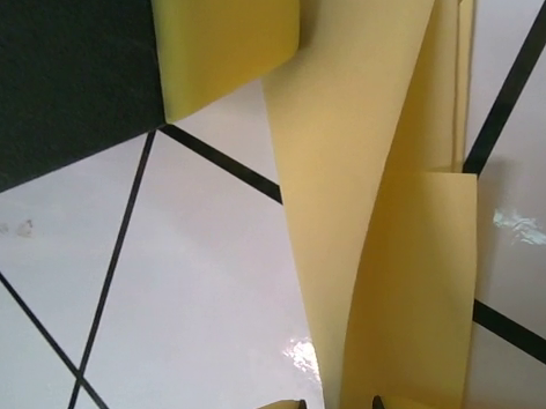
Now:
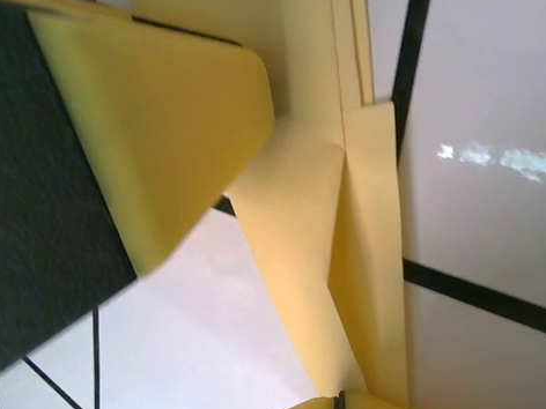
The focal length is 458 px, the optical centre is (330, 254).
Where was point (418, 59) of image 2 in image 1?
[504, 132]
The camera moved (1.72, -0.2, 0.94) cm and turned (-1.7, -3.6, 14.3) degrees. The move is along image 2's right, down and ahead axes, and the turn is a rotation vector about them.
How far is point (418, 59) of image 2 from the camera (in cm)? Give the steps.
Same point in image 1: (504, 132)
Lens distortion: small
Corrected for the turn = (504, 132) rotated by (1.7, 3.6, -14.3) degrees = (500, 70)
Parallax in x = 500 − 418 = 82 px
Pixels from centre = 500 − 330 = 170 px
Depth = (focal length × move right − pixels from centre × move ahead) / parallax = (458 × 1.72 − 170 × 0.94) / 82 = (787.76 − 159.8) / 82 = 627.96 / 82 = 7.7 cm
